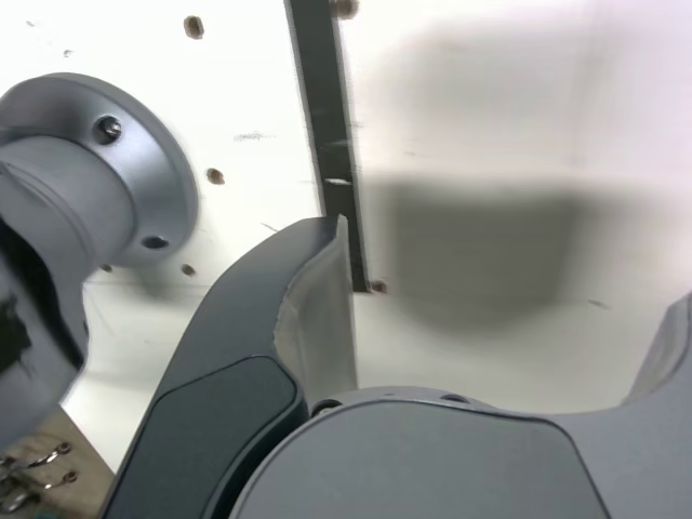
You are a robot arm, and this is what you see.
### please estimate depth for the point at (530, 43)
Approximately 15.4 centimeters.

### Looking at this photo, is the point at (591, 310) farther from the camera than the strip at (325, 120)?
yes

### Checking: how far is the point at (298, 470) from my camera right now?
5.5 centimeters or so.

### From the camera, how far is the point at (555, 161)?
I'd estimate 17.7 centimeters.

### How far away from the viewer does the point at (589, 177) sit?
I'd say 17.8 centimeters.

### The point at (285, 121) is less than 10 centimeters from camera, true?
no

